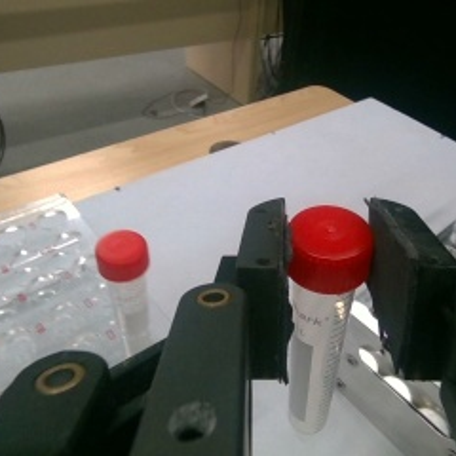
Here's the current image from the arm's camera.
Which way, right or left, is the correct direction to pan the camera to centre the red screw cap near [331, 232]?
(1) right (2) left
1
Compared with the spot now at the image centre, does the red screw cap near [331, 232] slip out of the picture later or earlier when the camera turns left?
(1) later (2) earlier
2
